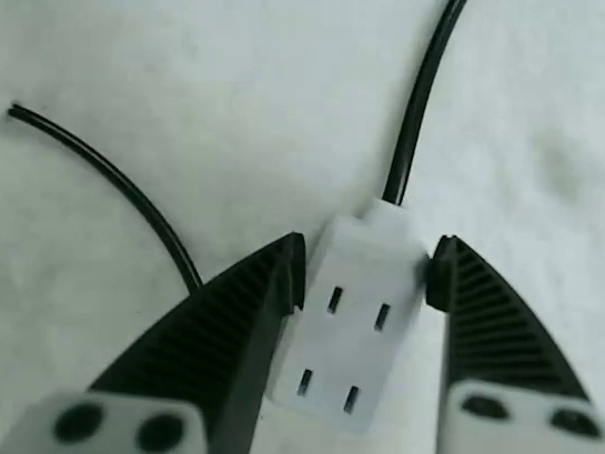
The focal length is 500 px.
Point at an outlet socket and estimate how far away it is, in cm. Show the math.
Pixel: (351, 338)
Edges: (315, 415), (394, 205)
Apparent size = √((394 - 315)² + (415 - 205)²) = 224 px
Real size ≈ 6.0 cm
Depth = focal length × real size / apparent size = 500 × 6.0 / 224 = 13.4 cm
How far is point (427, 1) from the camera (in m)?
0.118
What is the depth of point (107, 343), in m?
0.146
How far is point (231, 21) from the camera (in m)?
0.123
